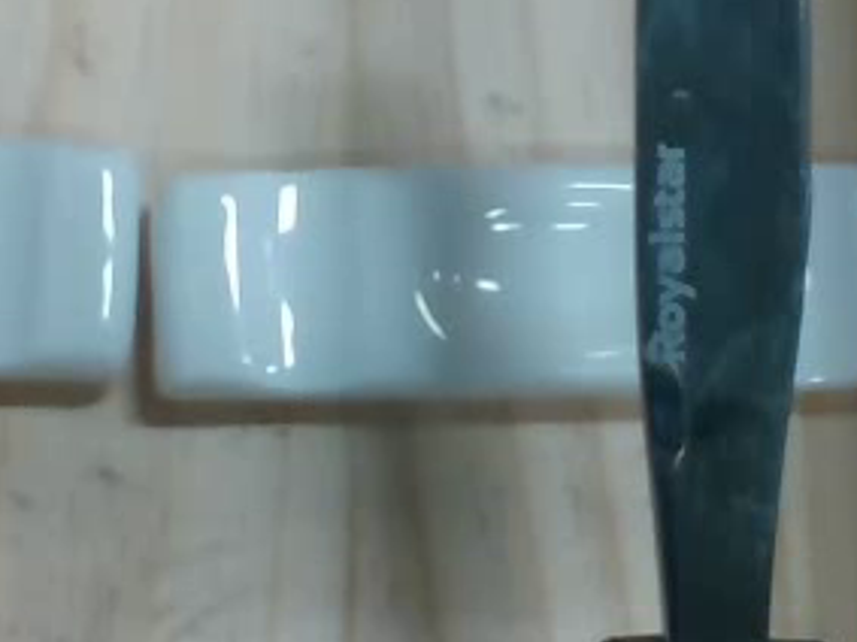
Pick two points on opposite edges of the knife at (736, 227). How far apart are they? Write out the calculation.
True size ≈ 1.6 cm
Edges: (637, 227), (807, 227)
Size in the image = 807 − 637 = 170 px
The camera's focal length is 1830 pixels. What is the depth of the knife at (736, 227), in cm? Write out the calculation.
Distance from the camera = focal length × true size / size in the image = 1830 × 1.6 / 170 = 17.2 cm
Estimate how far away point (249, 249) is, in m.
0.25
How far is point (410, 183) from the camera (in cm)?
25.8
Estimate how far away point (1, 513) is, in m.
0.25
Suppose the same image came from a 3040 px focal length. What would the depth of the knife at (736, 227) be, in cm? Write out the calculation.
Distance from the camera = focal length × true size / size in the image = 3040 × 1.6 / 170 = 28.6 cm
